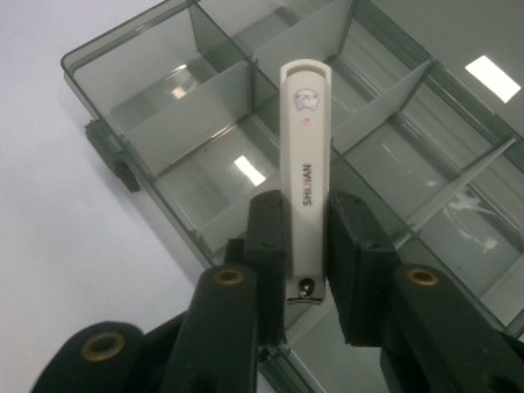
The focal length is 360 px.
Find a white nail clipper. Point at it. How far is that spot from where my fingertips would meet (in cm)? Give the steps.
Where the fingertips would meet: pixel (299, 217), depth ~ 11.2 cm
White nail clipper: pixel (307, 74), depth ~ 8.7 cm
Forward = object depth - fingertip depth = 8.7 - 11.2 = -2.5 cm
Right of the fingertips ~ 0.0 cm
Down from the fingertips ~ -3.6 cm
Total distance = sqrt(forward**2 + right**2 + down**2) = sqrt((-2.5)**2 + 0.0**2 + (-3.6)**2) = 4.4 cm
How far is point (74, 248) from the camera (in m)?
0.16
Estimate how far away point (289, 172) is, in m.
0.09
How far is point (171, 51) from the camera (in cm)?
18.0
